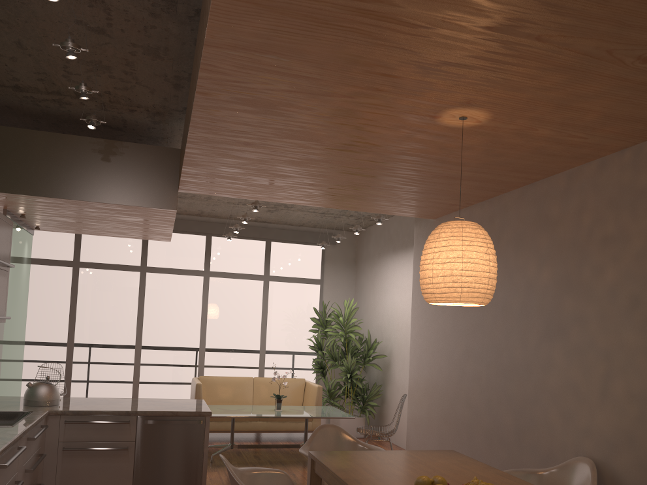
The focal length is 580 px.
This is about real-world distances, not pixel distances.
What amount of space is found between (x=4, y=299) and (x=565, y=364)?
398 cm

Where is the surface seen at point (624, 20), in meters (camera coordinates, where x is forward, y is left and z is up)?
(2.25, -1.12, 0.82)

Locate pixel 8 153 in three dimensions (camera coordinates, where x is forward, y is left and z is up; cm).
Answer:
(499, 269, 75)

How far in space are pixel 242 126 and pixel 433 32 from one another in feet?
4.94

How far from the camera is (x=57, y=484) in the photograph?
4097mm

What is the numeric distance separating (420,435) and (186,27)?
435 centimetres

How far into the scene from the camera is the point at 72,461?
13.6ft

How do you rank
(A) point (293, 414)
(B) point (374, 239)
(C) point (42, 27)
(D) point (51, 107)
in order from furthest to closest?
(B) point (374, 239) → (A) point (293, 414) → (D) point (51, 107) → (C) point (42, 27)

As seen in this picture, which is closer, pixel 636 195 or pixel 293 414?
pixel 636 195

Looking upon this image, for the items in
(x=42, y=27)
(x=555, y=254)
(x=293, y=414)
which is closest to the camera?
(x=42, y=27)

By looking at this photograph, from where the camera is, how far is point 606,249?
12.1 feet

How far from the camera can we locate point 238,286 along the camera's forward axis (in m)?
9.79

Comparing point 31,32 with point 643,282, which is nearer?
point 643,282

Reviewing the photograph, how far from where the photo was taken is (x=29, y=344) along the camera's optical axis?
8761 mm

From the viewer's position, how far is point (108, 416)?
14.0ft

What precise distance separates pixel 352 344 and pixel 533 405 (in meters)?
5.09

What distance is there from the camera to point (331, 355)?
863 cm

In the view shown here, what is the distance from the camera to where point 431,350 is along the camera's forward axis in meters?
5.79

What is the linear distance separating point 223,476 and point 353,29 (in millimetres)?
4914

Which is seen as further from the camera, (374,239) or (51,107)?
(374,239)

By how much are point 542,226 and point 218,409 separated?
4420mm

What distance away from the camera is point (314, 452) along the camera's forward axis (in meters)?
3.56

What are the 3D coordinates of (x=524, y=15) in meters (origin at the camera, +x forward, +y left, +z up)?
(2.25, -0.75, 0.84)
